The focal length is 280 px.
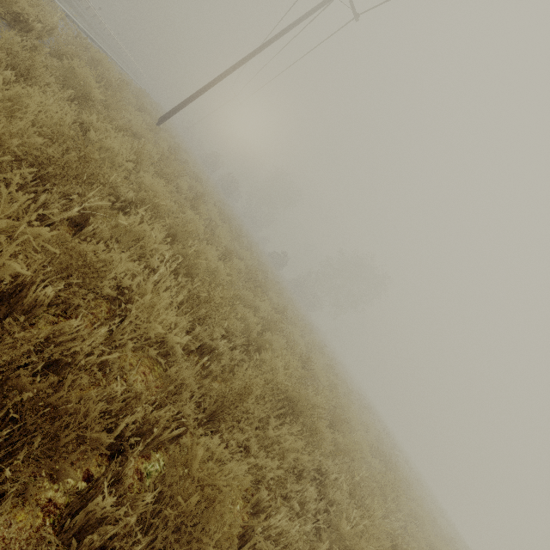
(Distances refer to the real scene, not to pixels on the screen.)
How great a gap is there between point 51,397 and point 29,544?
0.62m

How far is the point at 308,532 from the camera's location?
10.3 feet

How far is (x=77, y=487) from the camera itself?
144 cm

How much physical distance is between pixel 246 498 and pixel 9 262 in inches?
104

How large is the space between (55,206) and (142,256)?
999 mm

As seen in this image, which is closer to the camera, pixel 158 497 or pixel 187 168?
pixel 158 497

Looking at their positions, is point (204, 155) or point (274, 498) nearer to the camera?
point (274, 498)

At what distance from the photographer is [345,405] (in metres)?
8.42

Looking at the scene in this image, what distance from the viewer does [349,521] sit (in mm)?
3150

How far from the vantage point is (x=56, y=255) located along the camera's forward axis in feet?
6.25

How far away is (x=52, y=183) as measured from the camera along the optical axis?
7.85 ft

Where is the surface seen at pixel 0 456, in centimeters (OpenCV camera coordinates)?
(-112, 74, 112)

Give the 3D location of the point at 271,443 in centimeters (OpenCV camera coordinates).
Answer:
(-3, 171, 279)

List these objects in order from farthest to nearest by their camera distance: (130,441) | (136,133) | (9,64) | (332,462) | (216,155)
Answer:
1. (216,155)
2. (136,133)
3. (332,462)
4. (9,64)
5. (130,441)

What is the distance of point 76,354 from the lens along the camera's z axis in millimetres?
1570

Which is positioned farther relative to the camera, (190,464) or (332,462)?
(332,462)

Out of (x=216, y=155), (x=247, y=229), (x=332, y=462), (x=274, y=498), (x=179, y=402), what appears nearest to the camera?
(x=179, y=402)

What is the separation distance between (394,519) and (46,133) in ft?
28.1

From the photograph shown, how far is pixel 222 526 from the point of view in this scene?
1254 mm
